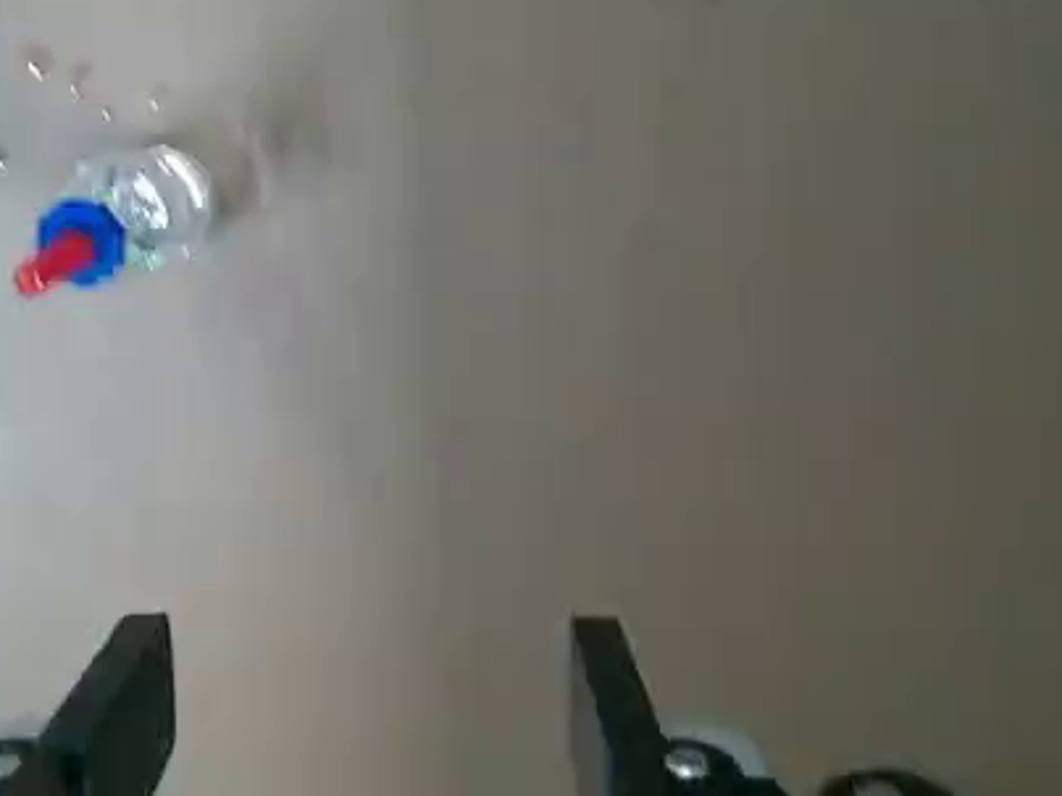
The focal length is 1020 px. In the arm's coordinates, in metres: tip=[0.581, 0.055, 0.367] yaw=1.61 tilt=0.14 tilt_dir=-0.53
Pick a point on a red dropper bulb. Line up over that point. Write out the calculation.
Red dropper bulb: at (69, 253)
Where the gripper would land: (472, 236)
Gap right in the picture ≈ -0.153 m
Gap up in the picture ≈ 0.015 m
Picture right, in the arm's axes = (cos(yaw), sin(yaw)) = (cos(1.61), sin(1.61)) = (-0.039, 0.999)
Picture up, in the arm's axes = (-sin(yaw), cos(yaw)) = (-0.999, -0.039)
Move = gap right * picture right + gap up * picture up = -0.153 * (-0.039, 0.999) + 0.015 * (-0.999, -0.039) = (-0.009, -0.153) m
Goal = tip + move = (0.581, 0.055) + (-0.009, -0.153) = (0.572, -0.098) m
Distance to move = sqrt((-0.009)^2 + (-0.153)^2) = 0.153 m
Lined up before the move (within 0.02 m)? 0.153 >= 0.02, so no
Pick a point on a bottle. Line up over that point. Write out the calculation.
Bottle: at (140, 206)
Where the gripper would land: (472, 236)
Gap right in the picture ≈ -0.138 m
Gap up in the picture ≈ 0.027 m
Picture right, in the arm's axes = (cos(yaw), sin(yaw)) = (cos(1.61), sin(1.61)) = (-0.039, 0.999)
Picture up, in the arm's axes = (-sin(yaw), cos(yaw)) = (-0.999, -0.039)
Move = gap right * picture right + gap up * picture up = -0.138 * (-0.039, 0.999) + 0.027 * (-0.999, -0.039) = (-0.022, -0.139) m
Goal = tip + move = (0.581, 0.055) + (-0.022, -0.139) = (0.559, -0.084) m
Distance to move = sqrt((-0.022)^2 + (-0.139)^2) = 0.141 m
Lined up before the move (within 0.02 m)? 0.141 >= 0.02, so no
